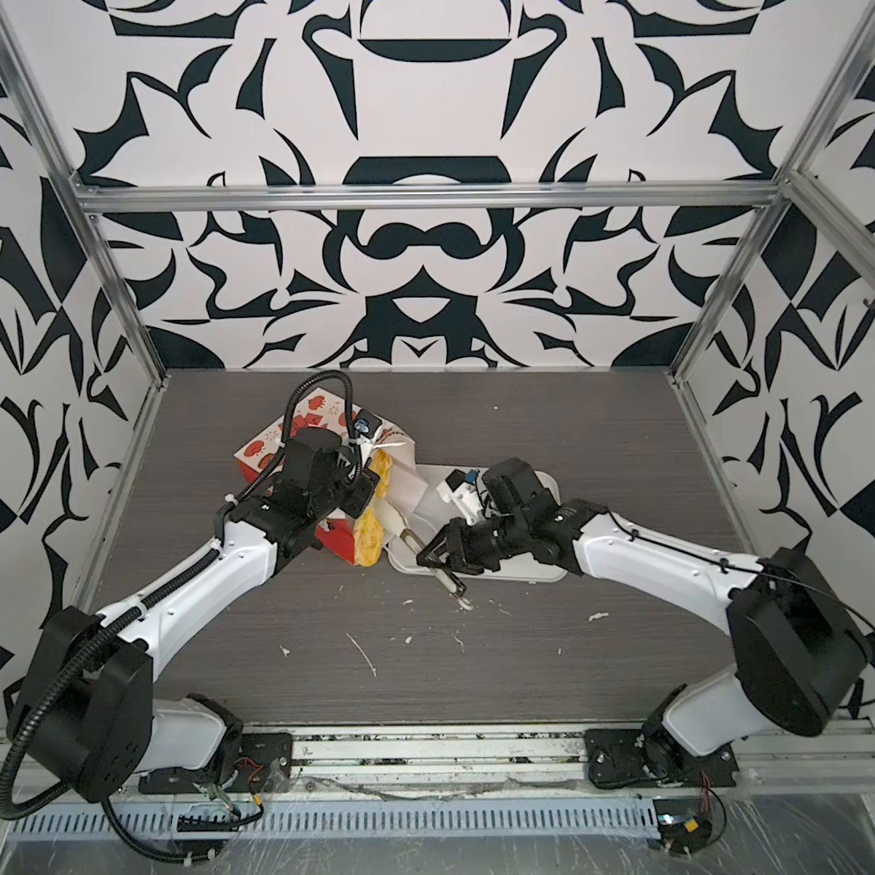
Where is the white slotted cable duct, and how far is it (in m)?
(143, 821), 0.710 m
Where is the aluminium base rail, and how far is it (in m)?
(835, 760), 0.762 m
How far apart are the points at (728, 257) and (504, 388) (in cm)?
49.9
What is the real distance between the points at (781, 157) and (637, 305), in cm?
33.2
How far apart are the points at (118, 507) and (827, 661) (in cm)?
107.6
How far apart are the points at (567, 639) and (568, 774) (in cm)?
18.2
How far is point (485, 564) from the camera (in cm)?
76.6
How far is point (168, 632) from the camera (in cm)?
45.9
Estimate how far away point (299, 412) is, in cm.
101.6
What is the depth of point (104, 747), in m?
0.415
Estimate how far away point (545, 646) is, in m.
0.855
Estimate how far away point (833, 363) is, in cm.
84.9
